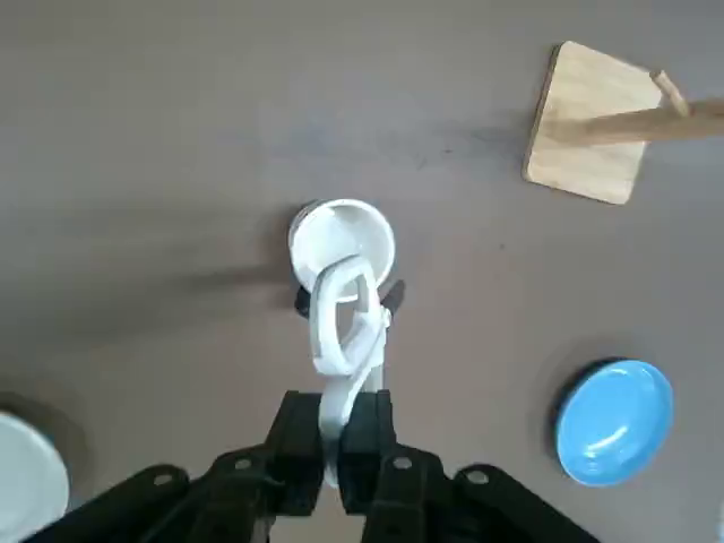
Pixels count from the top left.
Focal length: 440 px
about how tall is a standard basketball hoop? 10 feet, or about 3 meters
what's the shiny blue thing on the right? it looks like a small blue bowl or dish.
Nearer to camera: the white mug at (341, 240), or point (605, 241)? The white mug at (341, 240)
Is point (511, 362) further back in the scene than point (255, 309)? Yes
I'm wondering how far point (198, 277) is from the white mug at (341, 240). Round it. About 15 centimeters
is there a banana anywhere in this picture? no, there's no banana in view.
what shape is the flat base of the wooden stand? it's roughly square with slightly rounded corners.
